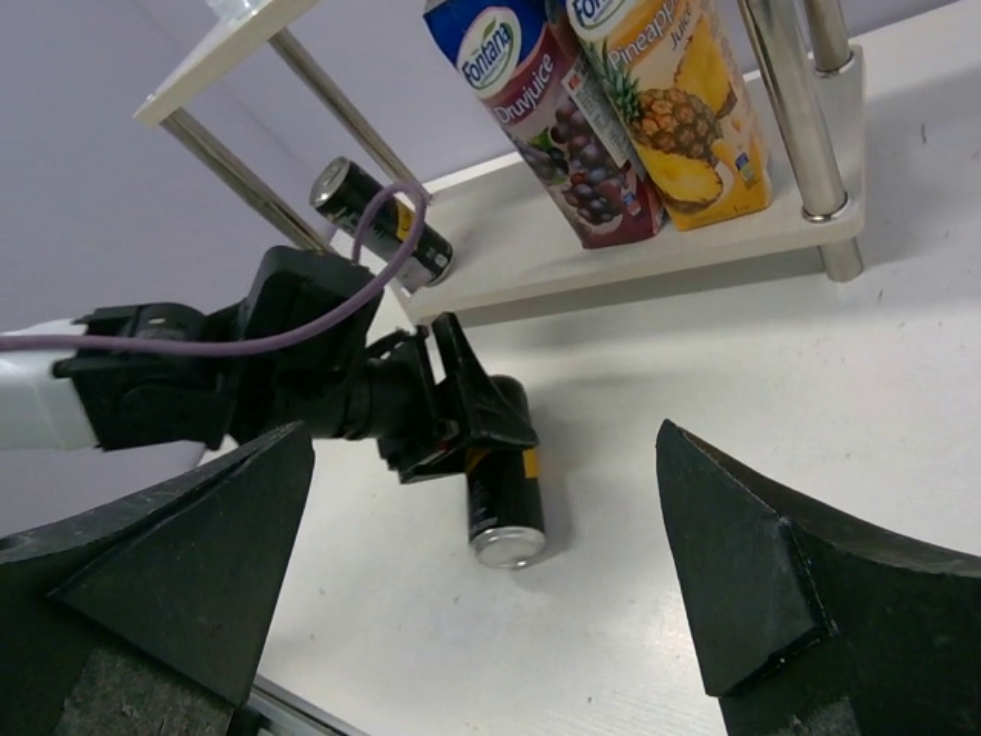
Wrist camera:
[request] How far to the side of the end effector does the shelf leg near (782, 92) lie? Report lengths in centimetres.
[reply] Right 16.1cm.
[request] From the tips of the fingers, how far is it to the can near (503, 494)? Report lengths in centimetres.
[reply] ~28.8cm.
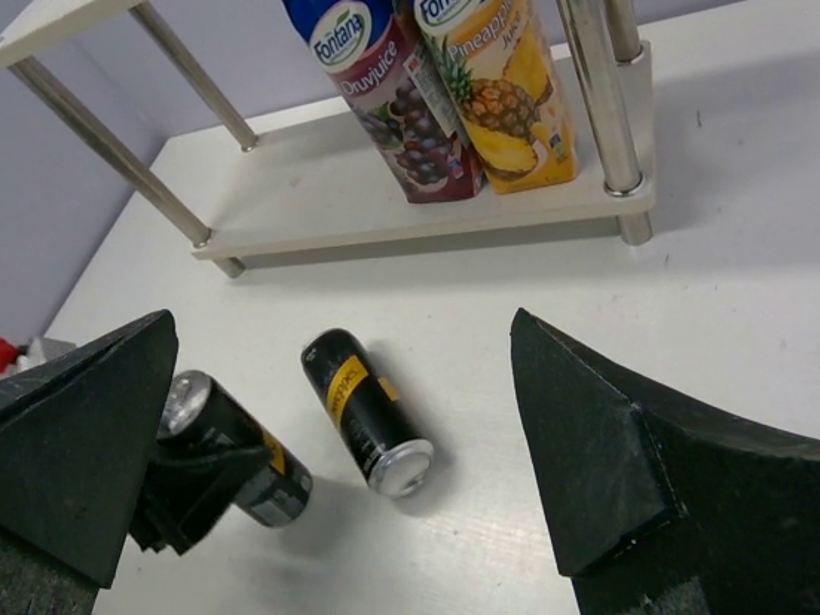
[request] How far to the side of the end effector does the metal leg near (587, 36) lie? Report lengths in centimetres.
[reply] Right 14.1cm.
